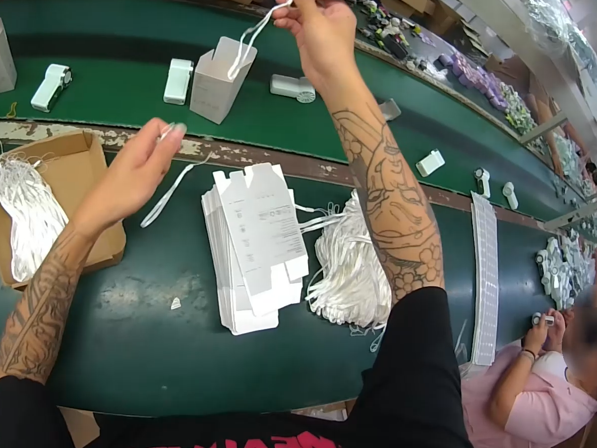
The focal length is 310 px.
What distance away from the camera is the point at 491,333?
0.690 m

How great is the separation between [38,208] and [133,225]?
15.1cm

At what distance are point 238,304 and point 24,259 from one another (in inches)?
12.13

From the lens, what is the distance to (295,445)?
0.857 ft

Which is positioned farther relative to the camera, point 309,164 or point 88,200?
point 309,164

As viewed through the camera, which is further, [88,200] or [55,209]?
[55,209]

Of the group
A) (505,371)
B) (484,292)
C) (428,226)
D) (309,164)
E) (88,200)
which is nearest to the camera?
(88,200)

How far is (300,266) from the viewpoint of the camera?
41.6 cm

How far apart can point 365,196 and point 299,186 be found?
0.745 feet

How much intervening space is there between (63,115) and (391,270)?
56.5 centimetres

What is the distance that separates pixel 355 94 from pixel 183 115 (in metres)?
0.328

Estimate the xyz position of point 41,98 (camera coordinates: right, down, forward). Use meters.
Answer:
(-0.417, -0.212, 0.351)

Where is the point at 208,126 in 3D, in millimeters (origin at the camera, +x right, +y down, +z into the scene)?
(-158, -176, 520)

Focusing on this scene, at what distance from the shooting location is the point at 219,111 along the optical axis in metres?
0.490

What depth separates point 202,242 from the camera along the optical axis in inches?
17.41

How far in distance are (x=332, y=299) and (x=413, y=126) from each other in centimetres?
53.5

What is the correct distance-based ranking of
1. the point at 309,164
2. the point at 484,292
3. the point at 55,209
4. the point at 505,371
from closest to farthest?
the point at 55,209
the point at 309,164
the point at 484,292
the point at 505,371

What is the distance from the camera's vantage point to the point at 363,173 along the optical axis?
0.326m

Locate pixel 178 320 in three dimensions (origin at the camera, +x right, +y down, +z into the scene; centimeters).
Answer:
(-16.5, 13.7, 40.0)

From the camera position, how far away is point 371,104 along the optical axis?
30.2cm

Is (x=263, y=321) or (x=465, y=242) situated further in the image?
(x=465, y=242)

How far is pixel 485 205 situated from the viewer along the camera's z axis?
0.825 metres

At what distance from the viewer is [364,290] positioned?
1.607 ft
